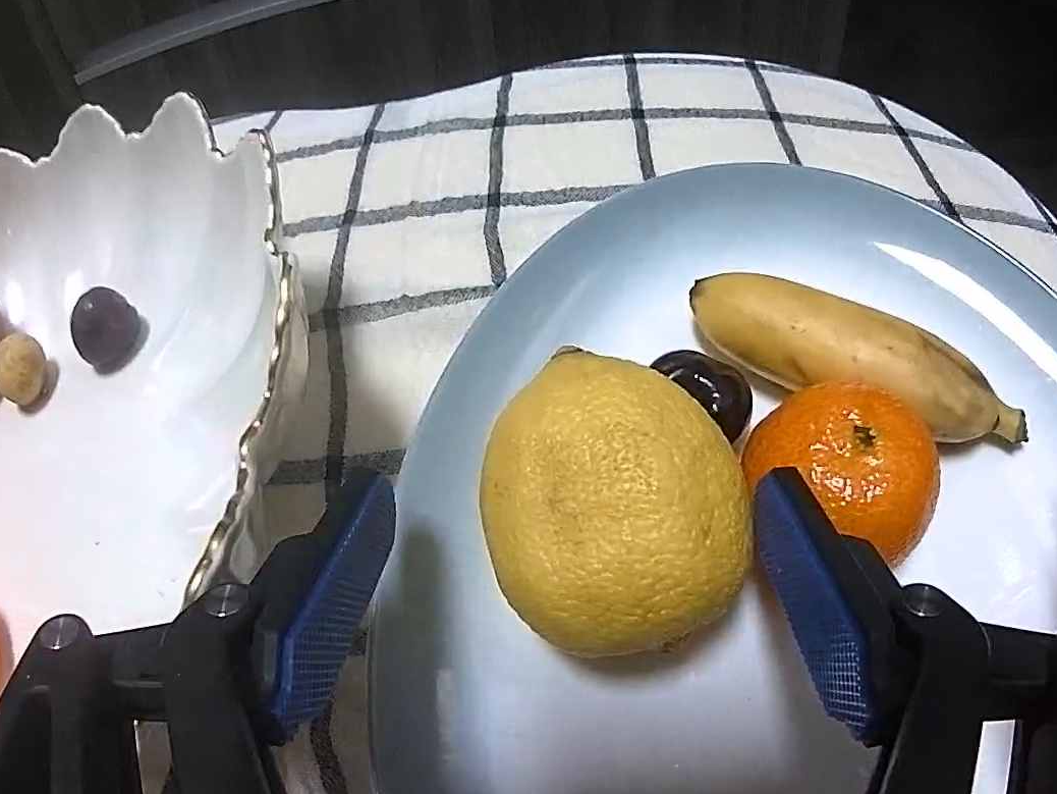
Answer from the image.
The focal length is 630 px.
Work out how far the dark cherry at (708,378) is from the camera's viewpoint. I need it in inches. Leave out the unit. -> 5.9
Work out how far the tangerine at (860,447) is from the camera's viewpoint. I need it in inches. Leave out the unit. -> 4.7
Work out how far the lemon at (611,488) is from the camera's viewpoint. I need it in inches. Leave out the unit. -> 4.1
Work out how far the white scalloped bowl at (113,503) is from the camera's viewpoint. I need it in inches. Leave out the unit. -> 6.0
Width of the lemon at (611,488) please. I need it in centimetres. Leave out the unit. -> 4.8
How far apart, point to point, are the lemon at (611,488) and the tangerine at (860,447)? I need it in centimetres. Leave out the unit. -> 5.6
